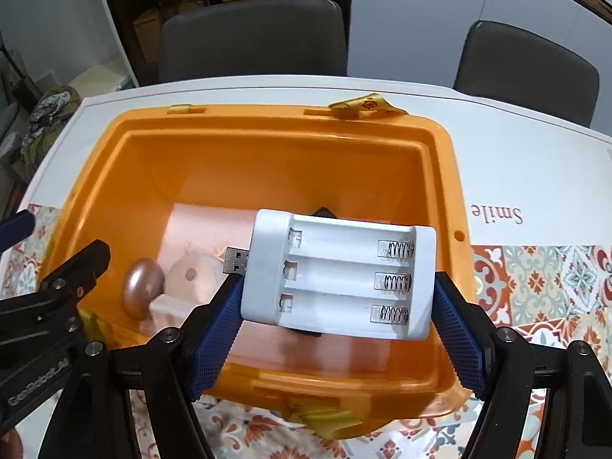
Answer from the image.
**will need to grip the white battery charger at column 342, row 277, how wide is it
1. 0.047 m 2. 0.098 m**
1

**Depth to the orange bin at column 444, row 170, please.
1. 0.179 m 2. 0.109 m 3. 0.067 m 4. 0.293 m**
1

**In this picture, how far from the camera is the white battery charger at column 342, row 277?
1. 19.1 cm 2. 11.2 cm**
2

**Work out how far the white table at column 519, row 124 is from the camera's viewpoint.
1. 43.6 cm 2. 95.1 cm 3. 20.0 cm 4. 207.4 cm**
1

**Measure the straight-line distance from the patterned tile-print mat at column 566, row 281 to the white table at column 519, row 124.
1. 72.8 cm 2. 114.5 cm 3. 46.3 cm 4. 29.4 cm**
4

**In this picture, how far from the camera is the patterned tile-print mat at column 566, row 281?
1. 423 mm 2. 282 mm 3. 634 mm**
2

